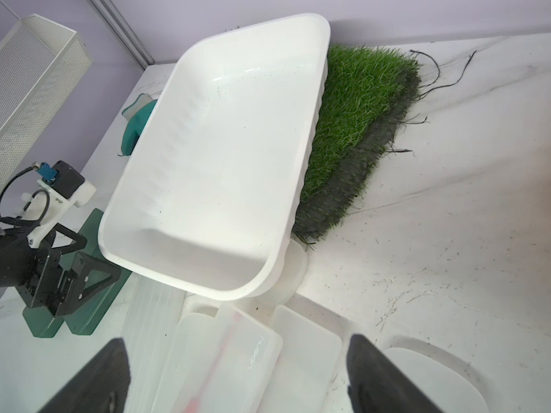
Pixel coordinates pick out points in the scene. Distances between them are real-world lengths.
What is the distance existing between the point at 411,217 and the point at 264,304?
182 millimetres

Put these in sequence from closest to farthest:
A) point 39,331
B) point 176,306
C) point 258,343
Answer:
1. point 258,343
2. point 176,306
3. point 39,331

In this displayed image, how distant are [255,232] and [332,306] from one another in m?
0.113

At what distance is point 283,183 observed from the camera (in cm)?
35.1

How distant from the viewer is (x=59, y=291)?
275 millimetres

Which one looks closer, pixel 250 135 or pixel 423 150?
pixel 423 150

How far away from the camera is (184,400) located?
26.1cm

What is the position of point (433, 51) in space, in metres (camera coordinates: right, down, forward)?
(0.207, -0.195, 0.396)

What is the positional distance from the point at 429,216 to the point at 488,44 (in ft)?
0.762

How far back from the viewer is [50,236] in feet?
0.950

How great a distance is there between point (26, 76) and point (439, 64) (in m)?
0.688

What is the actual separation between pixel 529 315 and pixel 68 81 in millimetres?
661

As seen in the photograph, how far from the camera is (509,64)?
0.357 metres

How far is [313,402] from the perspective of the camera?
0.268 metres

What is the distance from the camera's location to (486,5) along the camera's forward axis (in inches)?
14.83

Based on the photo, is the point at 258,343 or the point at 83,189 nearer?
the point at 258,343

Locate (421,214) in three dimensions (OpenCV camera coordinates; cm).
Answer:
(14.9, 0.7, 31.4)

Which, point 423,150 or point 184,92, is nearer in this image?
point 423,150

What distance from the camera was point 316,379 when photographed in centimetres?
27.4

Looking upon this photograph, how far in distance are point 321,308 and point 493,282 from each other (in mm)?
148

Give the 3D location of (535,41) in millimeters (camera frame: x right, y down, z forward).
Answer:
(294, -179, 359)

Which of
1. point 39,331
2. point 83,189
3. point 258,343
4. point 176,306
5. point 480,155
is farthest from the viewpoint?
point 39,331

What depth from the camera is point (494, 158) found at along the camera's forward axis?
318 millimetres
